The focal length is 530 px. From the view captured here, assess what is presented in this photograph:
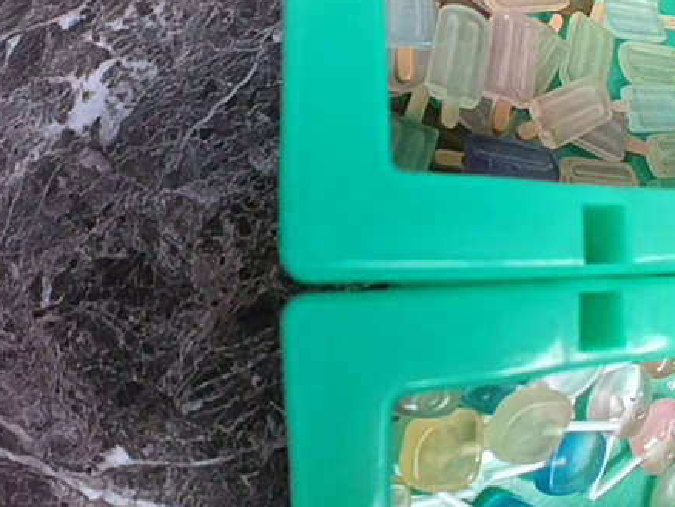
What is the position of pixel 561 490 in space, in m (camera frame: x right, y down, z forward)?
(0.064, 0.067, 0.131)

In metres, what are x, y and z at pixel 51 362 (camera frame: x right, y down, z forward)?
(-0.089, 0.034, 0.146)

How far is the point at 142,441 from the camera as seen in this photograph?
147 millimetres

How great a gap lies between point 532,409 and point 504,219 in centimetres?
9.1

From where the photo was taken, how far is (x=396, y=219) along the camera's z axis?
0.05 meters

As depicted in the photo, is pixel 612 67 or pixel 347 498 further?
pixel 612 67

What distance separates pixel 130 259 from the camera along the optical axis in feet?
0.49

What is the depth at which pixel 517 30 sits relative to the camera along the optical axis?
0.437 ft

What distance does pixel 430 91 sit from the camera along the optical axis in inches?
4.97

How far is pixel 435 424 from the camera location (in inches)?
4.82

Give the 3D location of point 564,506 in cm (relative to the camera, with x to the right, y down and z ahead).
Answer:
(6.8, 7.5, 13.5)

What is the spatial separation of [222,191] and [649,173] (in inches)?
5.18

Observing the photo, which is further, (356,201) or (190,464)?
(190,464)

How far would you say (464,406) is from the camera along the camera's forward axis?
12.4 centimetres

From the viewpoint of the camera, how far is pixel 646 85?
145 millimetres

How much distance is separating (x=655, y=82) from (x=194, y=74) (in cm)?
14.9

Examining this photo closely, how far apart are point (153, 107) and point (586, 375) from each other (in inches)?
5.93

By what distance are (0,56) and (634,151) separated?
0.696 feet

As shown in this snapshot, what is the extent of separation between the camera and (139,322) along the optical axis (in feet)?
0.49

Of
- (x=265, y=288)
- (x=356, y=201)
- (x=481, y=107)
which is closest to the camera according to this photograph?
(x=356, y=201)

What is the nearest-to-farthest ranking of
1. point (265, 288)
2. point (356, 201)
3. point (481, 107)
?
1. point (356, 201)
2. point (481, 107)
3. point (265, 288)

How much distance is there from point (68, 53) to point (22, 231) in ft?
0.20

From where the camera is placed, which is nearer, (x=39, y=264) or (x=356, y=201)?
(x=356, y=201)
